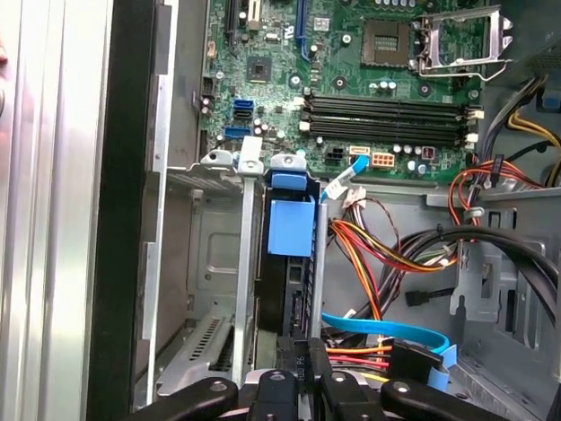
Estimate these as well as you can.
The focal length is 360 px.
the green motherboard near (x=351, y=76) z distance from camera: 31.0cm
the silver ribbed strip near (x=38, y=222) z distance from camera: 32.6cm
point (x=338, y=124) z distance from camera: 30.5cm
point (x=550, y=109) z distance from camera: 32.0cm
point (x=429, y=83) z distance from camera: 31.1cm
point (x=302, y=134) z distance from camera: 30.8cm
